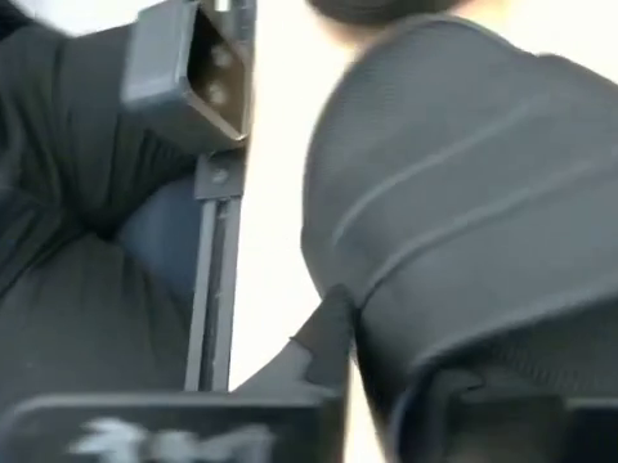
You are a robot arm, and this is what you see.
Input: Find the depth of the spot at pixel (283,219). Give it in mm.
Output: I'd say 147 mm.
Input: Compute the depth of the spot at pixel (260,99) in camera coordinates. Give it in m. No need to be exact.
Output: It's 0.16 m away.
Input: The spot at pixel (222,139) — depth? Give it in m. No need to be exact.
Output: It's 0.16 m away.
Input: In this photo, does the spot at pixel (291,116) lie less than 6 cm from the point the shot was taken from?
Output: no
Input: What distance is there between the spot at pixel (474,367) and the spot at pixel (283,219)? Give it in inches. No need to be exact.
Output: ~4 in
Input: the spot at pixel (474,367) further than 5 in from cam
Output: no
